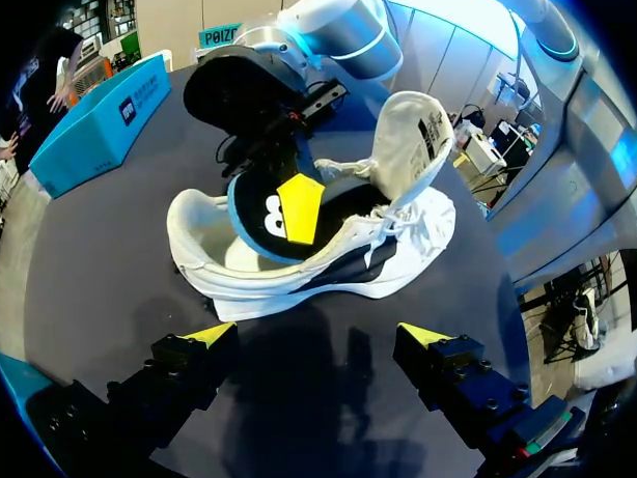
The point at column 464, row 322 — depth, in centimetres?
About 20.9 centimetres
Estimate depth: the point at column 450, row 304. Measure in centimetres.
About 21.9 centimetres
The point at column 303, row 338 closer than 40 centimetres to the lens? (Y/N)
Y
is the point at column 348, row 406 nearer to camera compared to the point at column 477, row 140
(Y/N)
Y
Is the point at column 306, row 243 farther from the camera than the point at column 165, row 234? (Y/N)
N
